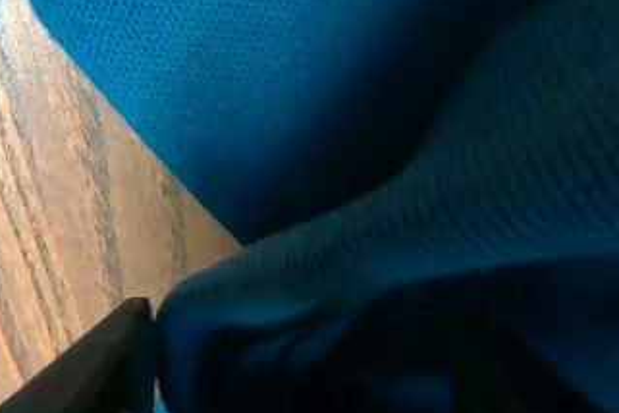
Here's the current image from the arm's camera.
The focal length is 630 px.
[request] Give the end-effector-frame move to the clothes near [367, 26], all three parts.
[A] 0 inches right / 2 inches down / 1 inch forward [B] 0 inches right / 2 inches up / 1 inch forward
[reply] [B] 0 inches right / 2 inches up / 1 inch forward
